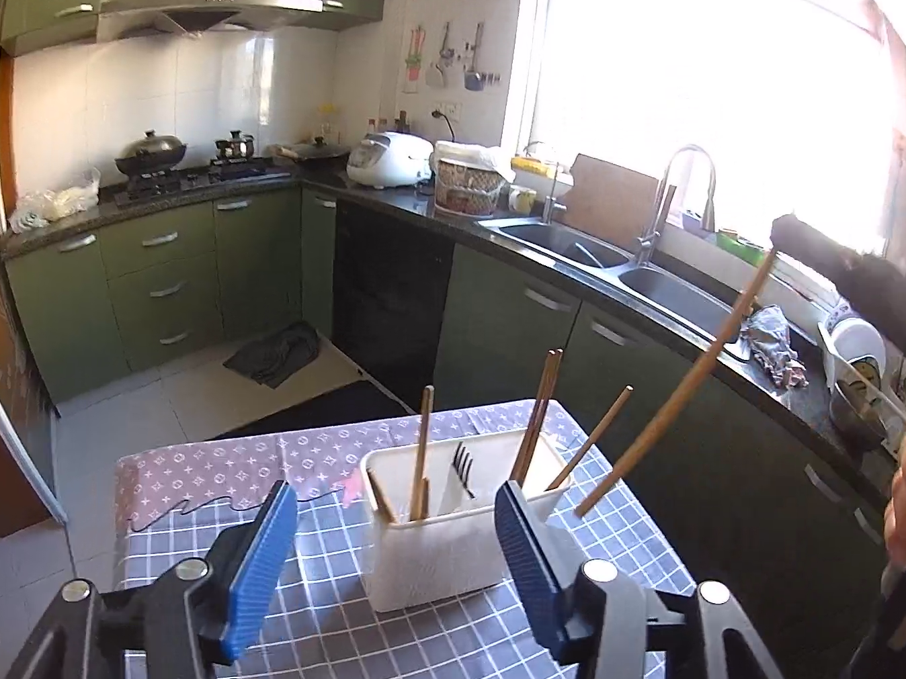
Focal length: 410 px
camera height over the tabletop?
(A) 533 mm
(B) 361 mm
(B)
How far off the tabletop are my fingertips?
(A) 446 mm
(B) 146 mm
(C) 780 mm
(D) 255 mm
(D)
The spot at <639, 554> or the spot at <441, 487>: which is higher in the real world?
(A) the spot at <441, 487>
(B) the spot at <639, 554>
(A)
